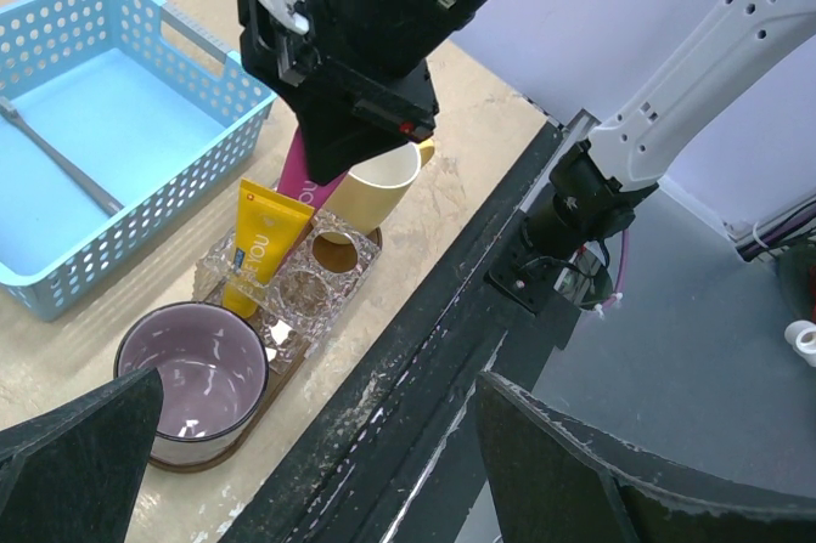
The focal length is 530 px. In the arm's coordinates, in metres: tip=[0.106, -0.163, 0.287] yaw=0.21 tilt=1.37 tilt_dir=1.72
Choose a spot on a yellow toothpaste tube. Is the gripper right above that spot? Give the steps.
Yellow toothpaste tube: pixel (273, 219)
Where the gripper would land: (217, 512)
Gap right in the image: about 0.000 m
Gap up in the image: about 0.148 m
Image right, in the arm's axes = (cos(yaw), sin(yaw)) = (cos(0.21), sin(0.21)) = (0.978, 0.208)
Image up, in the arm's axes = (-sin(yaw), cos(yaw)) = (-0.208, 0.978)
Move = gap right * image right + gap up * image up = 0.000 * (0.978, 0.208) + 0.148 * (-0.208, 0.978) = (-0.031, 0.145) m
Target = tip + move = (0.106, -0.163) + (-0.031, 0.145) = (0.075, -0.018) m
Distance to move = sqrt((-0.031)^2 + 0.145^2) = 0.148 m
Lined up (within 0.02 m)? 0.148 >= 0.02, so no
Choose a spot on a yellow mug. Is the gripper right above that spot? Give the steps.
Yellow mug: pixel (369, 193)
Where the gripper would land: (217, 512)
Gap right in the image: about 0.079 m
Gap up in the image: about 0.221 m
Image right, in the arm's axes = (cos(yaw), sin(yaw)) = (cos(0.21), sin(0.21)) = (0.978, 0.208)
Image up, in the arm's axes = (-sin(yaw), cos(yaw)) = (-0.208, 0.978)
Move = gap right * image right + gap up * image up = 0.079 * (0.978, 0.208) + 0.221 * (-0.208, 0.978) = (0.031, 0.233) m
Target = tip + move = (0.106, -0.163) + (0.031, 0.233) = (0.137, 0.070) m
Distance to move = sqrt(0.031^2 + 0.233^2) = 0.235 m
Lined up (within 0.02 m)? 0.235 >= 0.02, so no
